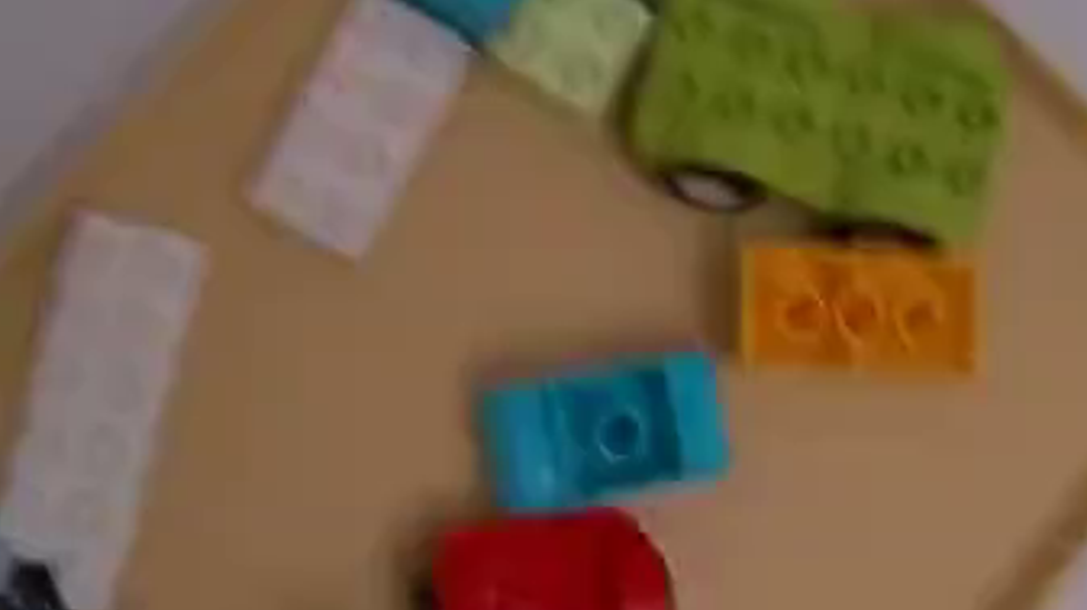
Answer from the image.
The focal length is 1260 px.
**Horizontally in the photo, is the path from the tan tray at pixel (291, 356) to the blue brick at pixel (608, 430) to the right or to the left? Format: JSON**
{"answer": "right"}

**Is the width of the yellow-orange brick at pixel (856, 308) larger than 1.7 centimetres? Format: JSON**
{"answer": true}

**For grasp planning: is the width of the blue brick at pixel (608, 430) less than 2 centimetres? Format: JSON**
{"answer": false}

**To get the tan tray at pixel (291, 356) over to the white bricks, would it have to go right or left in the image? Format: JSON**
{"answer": "left"}

